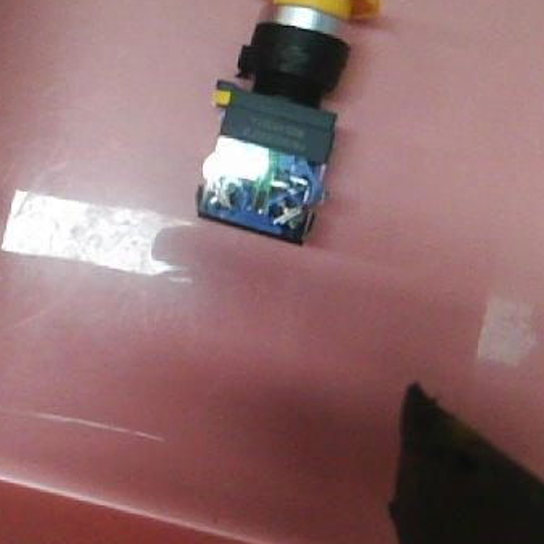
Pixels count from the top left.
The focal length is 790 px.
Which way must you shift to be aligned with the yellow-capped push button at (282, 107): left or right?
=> right
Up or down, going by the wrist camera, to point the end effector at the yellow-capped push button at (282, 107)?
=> up
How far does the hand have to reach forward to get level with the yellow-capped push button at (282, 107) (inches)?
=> about 5.2 inches
